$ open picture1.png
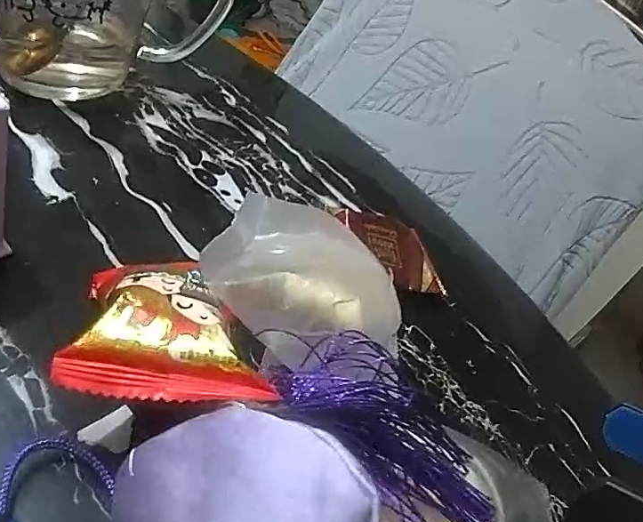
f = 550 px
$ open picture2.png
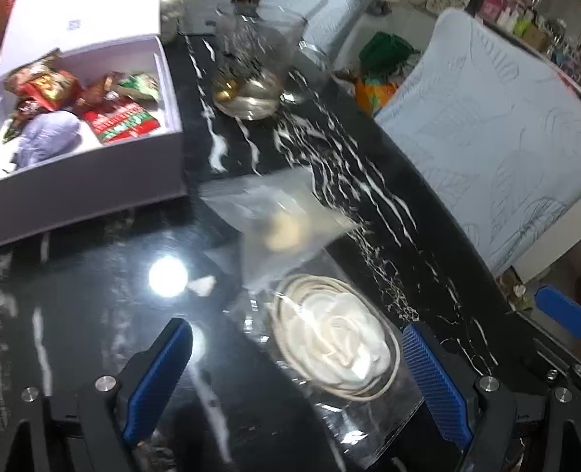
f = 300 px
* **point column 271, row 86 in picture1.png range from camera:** 0.360m
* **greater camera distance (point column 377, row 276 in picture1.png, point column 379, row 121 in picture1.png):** Point column 379, row 121 in picture1.png
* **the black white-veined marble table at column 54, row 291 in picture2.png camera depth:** 0.144m
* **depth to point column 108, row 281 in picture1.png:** 0.157m
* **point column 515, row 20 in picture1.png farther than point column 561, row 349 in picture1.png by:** 0.241m
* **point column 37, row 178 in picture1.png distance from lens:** 0.199m
